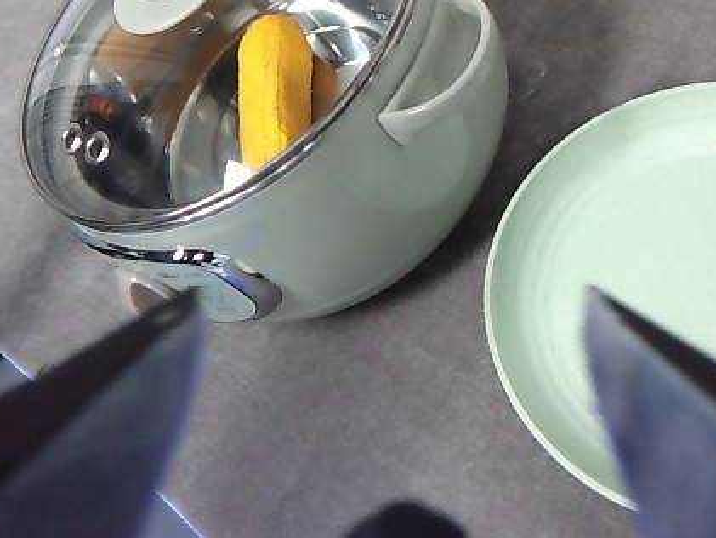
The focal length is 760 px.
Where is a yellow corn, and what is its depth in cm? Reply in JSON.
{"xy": [272, 53], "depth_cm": 43.6}
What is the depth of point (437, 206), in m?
0.380
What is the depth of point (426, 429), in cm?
37.8
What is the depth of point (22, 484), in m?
0.077
